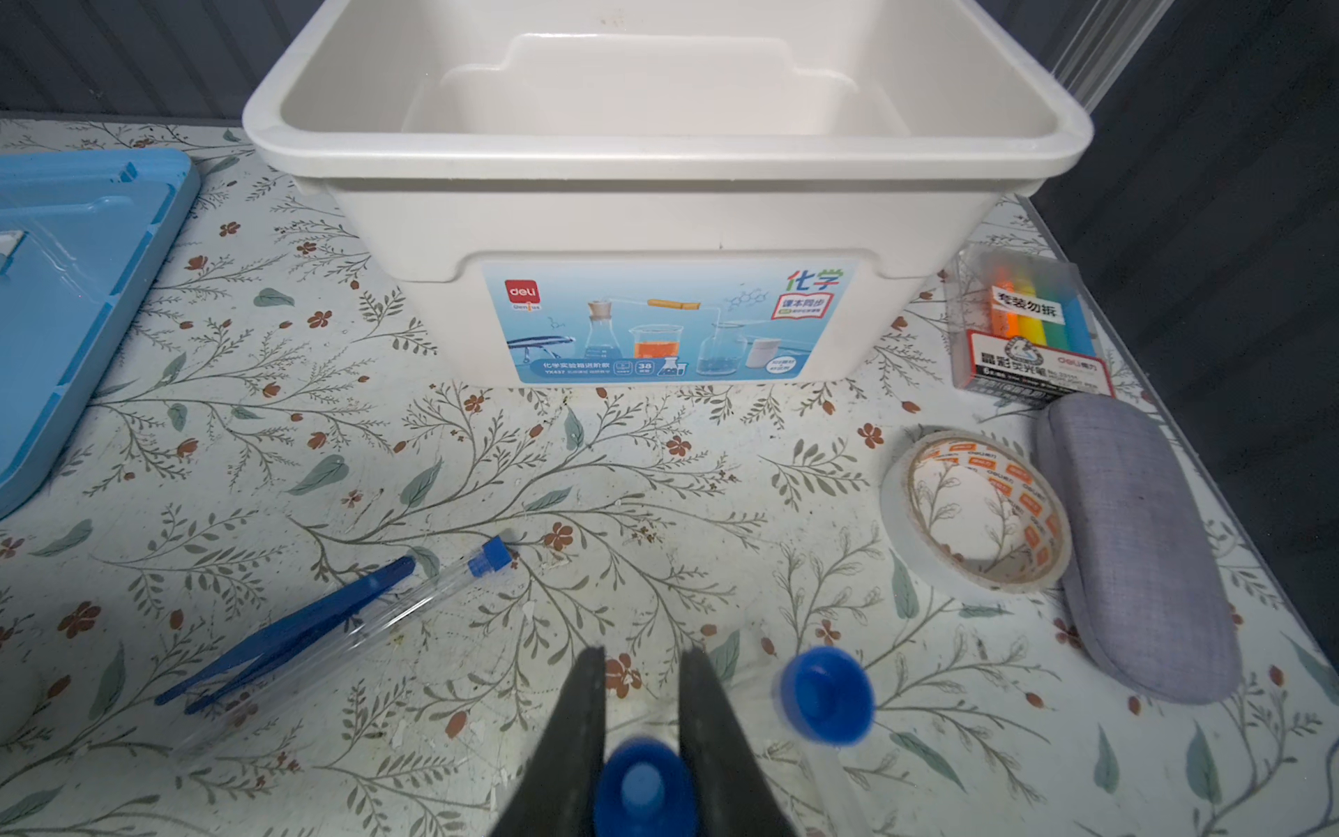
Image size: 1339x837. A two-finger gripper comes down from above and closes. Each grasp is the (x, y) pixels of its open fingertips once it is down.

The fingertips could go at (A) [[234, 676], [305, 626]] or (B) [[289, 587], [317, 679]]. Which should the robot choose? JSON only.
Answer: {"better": "B", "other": "too_narrow"}

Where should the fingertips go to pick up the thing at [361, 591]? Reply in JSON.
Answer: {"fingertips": [[289, 604], [310, 665]]}

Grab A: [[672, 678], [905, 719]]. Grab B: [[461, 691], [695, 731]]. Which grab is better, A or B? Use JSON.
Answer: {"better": "A", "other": "misses"}

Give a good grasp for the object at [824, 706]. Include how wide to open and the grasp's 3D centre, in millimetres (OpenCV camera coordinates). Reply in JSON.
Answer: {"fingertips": [[766, 615], [810, 803]], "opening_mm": 38, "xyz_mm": [35, 69, 117]}

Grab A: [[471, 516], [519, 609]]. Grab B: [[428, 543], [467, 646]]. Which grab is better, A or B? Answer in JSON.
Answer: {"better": "A", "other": "misses"}

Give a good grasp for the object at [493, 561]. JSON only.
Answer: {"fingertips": [[475, 537], [508, 591]]}

